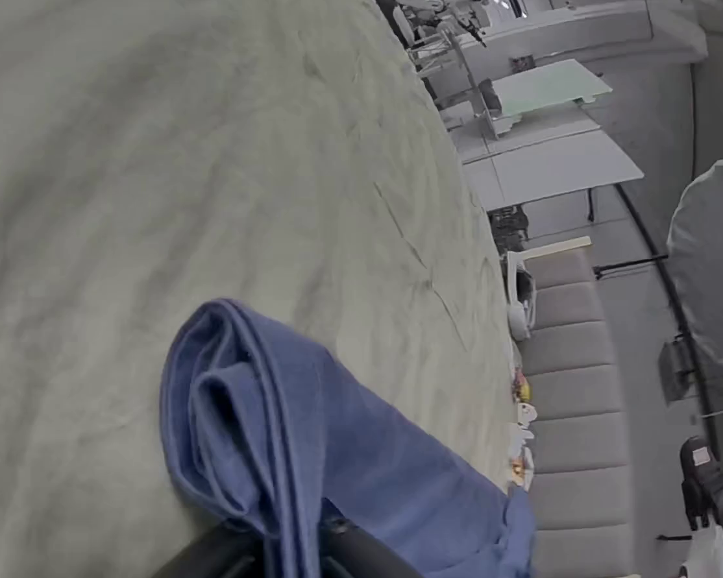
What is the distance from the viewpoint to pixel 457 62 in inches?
154.22

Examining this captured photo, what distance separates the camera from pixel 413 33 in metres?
3.351

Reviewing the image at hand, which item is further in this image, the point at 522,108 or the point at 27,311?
the point at 522,108

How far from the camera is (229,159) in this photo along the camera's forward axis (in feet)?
0.509

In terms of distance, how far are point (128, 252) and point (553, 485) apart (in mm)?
1119

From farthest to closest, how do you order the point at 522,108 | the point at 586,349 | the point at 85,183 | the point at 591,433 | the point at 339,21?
the point at 522,108 > the point at 586,349 > the point at 591,433 > the point at 339,21 > the point at 85,183

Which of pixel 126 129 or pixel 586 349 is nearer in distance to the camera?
pixel 126 129

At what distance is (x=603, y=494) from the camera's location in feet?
2.523

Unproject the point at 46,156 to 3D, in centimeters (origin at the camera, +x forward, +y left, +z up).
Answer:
(7.9, 9.1, 4.5)

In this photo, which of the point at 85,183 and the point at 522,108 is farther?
the point at 522,108

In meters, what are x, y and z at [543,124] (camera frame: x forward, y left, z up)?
(3.441, -1.959, 1.758)

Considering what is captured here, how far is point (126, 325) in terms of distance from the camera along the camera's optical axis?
0.309 ft

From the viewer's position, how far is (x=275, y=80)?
211 mm

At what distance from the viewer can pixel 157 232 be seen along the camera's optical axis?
0.112 meters

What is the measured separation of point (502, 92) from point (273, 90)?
14.640 ft

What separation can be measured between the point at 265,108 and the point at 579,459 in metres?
1.109

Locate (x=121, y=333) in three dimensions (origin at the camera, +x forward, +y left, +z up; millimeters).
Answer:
(92, 70, -12)

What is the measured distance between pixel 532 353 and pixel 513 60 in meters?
5.321

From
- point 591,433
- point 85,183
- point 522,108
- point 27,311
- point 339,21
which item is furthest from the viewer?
point 522,108

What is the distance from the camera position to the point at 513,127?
144.06 inches

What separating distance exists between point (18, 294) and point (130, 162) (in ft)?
0.201

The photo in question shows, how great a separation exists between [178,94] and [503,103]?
4.303m

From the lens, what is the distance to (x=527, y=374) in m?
1.094
